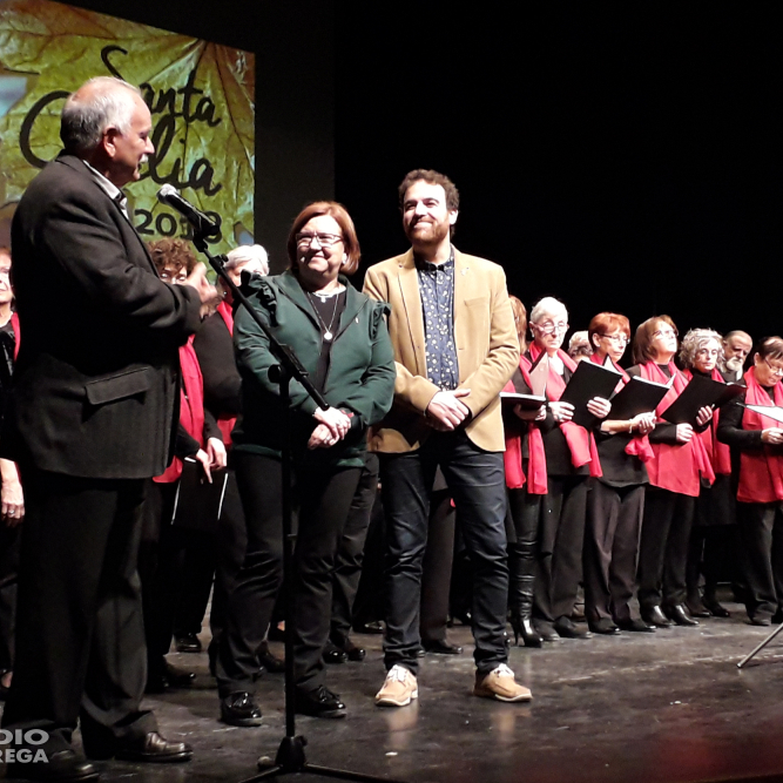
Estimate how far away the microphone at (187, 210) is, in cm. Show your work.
Edges: (156, 194), (217, 240)
Actual size across the line of sight ≈ 16.8 cm
Apparent size = √((217 − 156)² + (240 − 194)²) = 76 px
Focal length ≈ 1090 px
Depth = focal length × actual size ÷ apparent size = 1090 × 16.8 ÷ 76 = 240.9 cm
